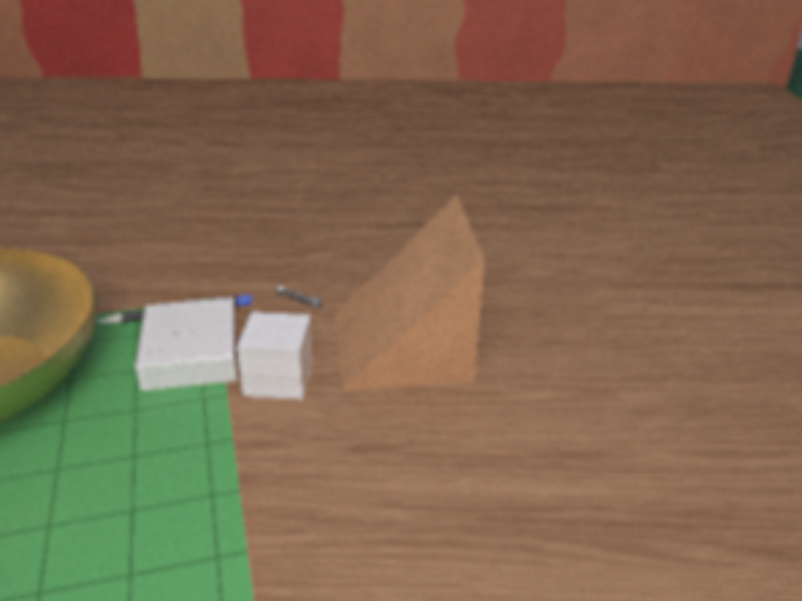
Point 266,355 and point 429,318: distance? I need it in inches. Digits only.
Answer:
3.7
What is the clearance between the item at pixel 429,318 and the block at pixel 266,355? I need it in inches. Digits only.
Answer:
0.7
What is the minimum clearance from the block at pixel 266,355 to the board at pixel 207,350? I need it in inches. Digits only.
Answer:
0.3
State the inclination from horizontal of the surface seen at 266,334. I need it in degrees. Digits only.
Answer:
1
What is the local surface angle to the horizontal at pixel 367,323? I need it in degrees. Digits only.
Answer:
47
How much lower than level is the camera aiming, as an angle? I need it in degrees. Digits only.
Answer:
33
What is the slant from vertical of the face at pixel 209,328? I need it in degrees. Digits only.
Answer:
90
